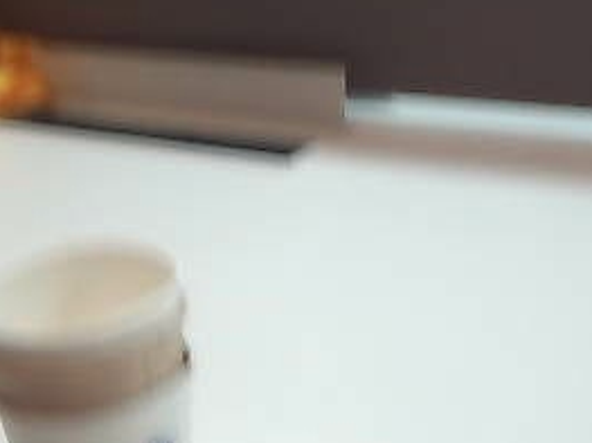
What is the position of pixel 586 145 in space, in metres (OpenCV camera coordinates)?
(0.229, -0.059, 0.826)

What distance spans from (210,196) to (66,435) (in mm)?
455

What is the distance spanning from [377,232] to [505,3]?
25.6 centimetres

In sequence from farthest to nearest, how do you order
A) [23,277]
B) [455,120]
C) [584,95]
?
[455,120], [584,95], [23,277]

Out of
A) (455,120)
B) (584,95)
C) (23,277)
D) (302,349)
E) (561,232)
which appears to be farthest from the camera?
(455,120)

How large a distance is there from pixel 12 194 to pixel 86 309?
1.526ft

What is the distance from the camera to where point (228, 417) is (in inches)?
18.86

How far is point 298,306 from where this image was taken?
58.6cm

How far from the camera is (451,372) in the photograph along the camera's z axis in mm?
507

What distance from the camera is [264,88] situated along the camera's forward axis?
0.94 m

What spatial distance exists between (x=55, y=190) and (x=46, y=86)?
0.28m

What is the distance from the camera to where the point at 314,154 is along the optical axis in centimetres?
85.1

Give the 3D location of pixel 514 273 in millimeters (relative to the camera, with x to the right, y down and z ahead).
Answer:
(129, 31, 611)

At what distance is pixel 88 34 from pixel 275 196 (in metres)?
0.39

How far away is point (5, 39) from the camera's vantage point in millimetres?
1106

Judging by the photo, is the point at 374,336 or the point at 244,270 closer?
the point at 374,336

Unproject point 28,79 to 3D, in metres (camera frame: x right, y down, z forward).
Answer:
(-0.273, -0.144, 1.051)

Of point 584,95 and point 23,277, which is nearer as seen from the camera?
point 23,277

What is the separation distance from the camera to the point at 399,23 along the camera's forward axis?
883mm

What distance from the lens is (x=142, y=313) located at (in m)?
0.32

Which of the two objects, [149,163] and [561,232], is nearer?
[561,232]

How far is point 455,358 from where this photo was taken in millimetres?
519

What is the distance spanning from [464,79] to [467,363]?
1.345 ft
